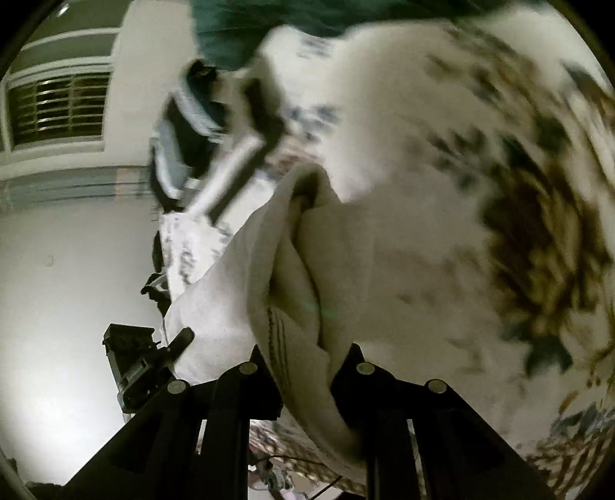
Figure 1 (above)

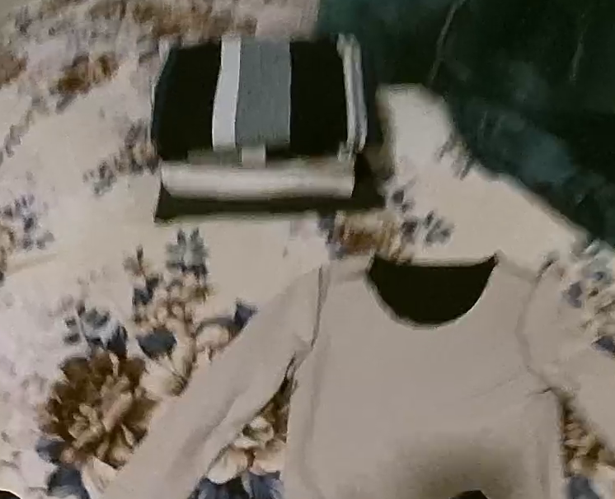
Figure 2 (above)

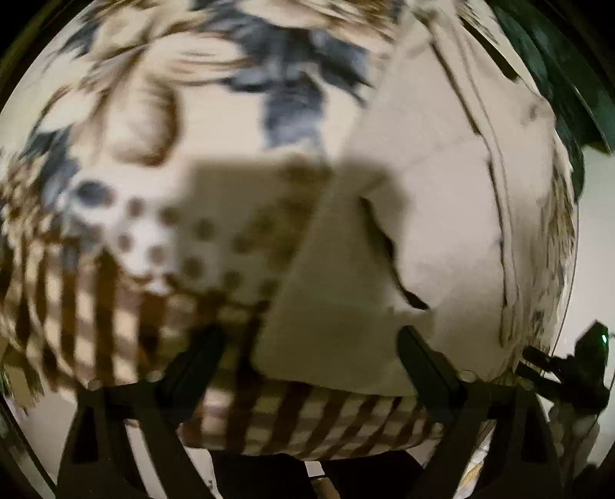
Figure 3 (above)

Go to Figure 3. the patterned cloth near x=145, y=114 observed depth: 0.076 metres
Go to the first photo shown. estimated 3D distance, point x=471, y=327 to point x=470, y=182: 0.154 metres
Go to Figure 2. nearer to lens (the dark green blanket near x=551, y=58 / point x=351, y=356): Point x=351, y=356
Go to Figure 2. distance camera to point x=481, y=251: 0.636 metres
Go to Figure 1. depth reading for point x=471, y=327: 0.204 metres
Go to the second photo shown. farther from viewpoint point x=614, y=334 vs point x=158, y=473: Point x=614, y=334
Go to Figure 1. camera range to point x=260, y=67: 0.434 metres
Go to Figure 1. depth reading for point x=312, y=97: 0.336 metres
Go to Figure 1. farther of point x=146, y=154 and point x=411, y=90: Point x=146, y=154
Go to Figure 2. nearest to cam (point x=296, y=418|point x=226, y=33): Point x=296, y=418
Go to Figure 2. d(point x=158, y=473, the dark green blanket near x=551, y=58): 0.791 metres
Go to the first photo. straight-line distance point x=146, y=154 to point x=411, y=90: 2.153 metres
